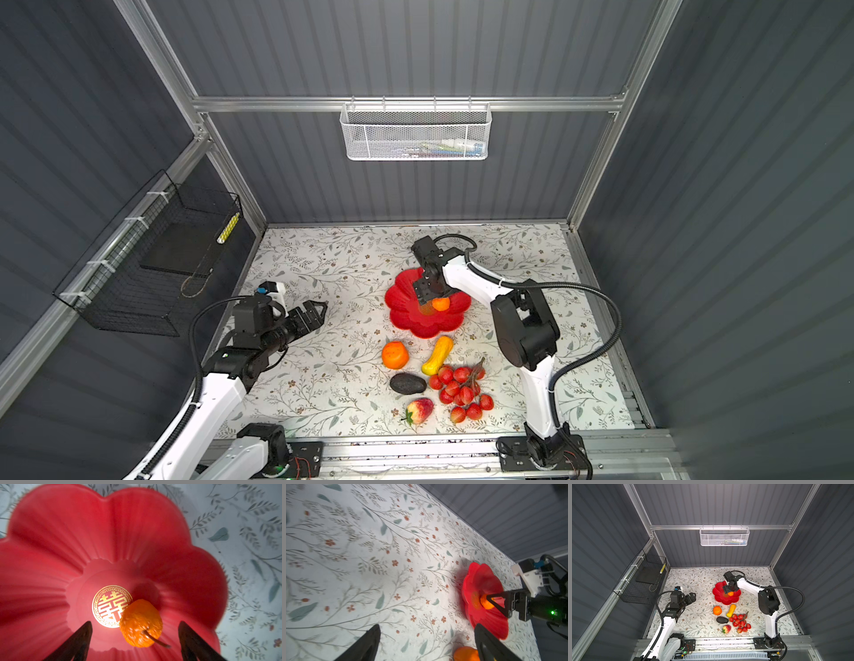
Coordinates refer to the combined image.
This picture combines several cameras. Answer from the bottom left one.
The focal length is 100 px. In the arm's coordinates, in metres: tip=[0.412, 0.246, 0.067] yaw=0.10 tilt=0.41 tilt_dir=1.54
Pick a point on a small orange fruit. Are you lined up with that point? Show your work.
Small orange fruit: pixel (141, 623)
Going straight down, the gripper lands at: (134, 618)
Error right in the picture: about 0.008 m
Error up in the picture: about -0.004 m
Picture right, in the arm's axes = (cos(yaw), sin(yaw)) = (cos(0.10), sin(0.10)) = (0.995, 0.100)
Picture up, in the arm's axes = (-sin(yaw), cos(yaw)) = (-0.100, 0.995)
Move = error right * picture right + error up * picture up = 0.008 * (0.995, 0.100) + (-0.004) * (-0.100, 0.995) = (0.008, -0.003) m
New position = tip + move = (0.412, 0.246) + (0.008, -0.003) = (0.420, 0.243) m
Length of the move = sqrt(0.008^2 + (-0.003)^2) = 0.009 m
Lined up (within 0.02 m)? 0.009 < 0.02, so yes
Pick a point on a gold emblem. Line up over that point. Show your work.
Gold emblem: pixel (106, 604)
Going straight down, the gripper lands at: (134, 618)
Error right in the picture: about -0.037 m
Error up in the picture: about 0.001 m
Picture right, in the arm's axes = (cos(yaw), sin(yaw)) = (cos(0.10), sin(0.10)) = (0.995, 0.100)
Picture up, in the arm's axes = (-sin(yaw), cos(yaw)) = (-0.100, 0.995)
Move = error right * picture right + error up * picture up = -0.037 * (0.995, 0.100) + 0.001 * (-0.100, 0.995) = (-0.037, -0.003) m
New position = tip + move = (0.412, 0.246) + (-0.037, -0.003) = (0.375, 0.243) m
Length of the move = sqrt((-0.037)^2 + (-0.003)^2) = 0.037 m
Lined up already (within 0.02 m)? 0.037 >= 0.02, so no
